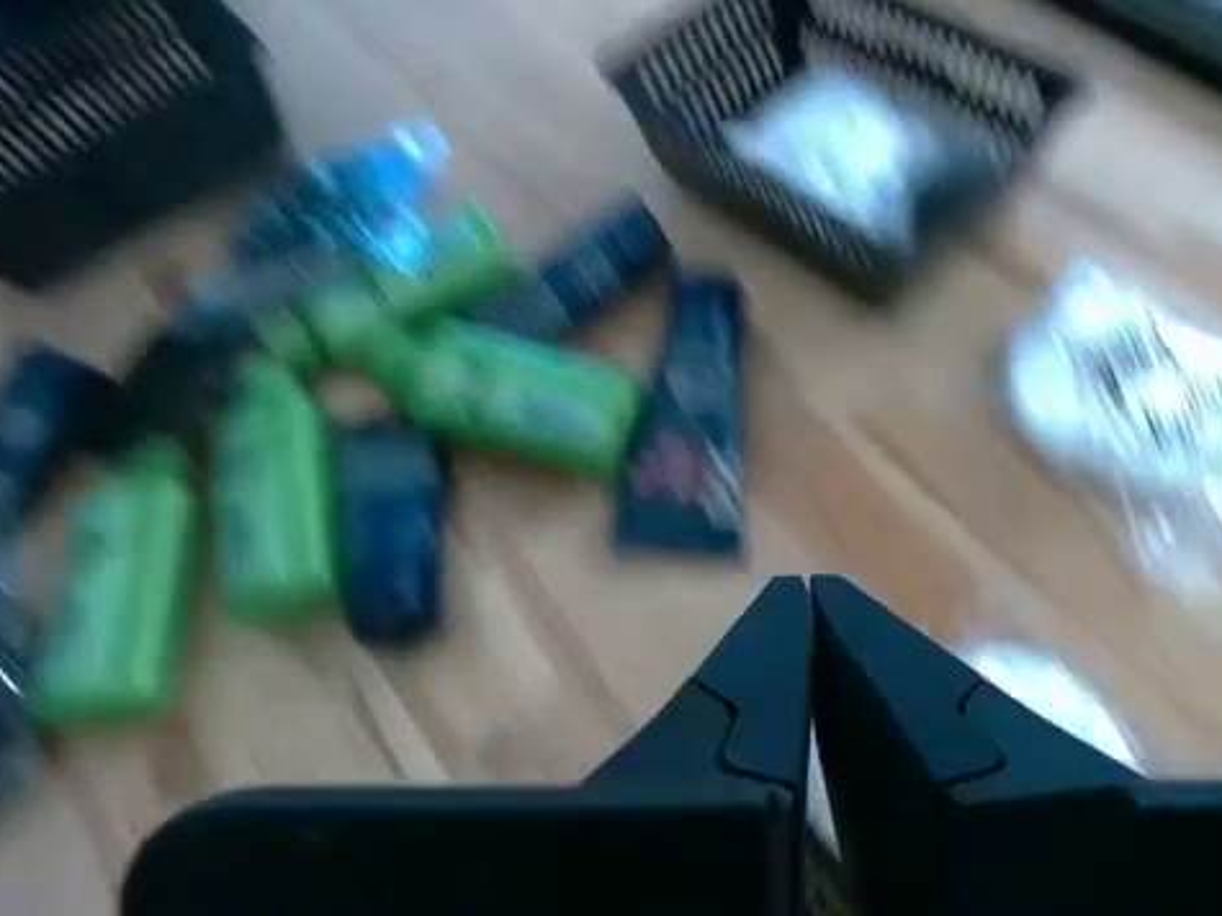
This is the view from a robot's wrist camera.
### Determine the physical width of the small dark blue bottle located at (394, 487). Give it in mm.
Roughly 33 mm

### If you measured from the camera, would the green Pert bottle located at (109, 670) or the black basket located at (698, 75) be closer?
The green Pert bottle

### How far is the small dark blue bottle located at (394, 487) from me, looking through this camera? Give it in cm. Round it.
Roughly 28 cm

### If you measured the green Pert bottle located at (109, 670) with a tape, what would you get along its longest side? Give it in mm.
Roughly 97 mm

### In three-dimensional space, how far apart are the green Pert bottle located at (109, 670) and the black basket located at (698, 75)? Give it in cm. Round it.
Roughly 31 cm

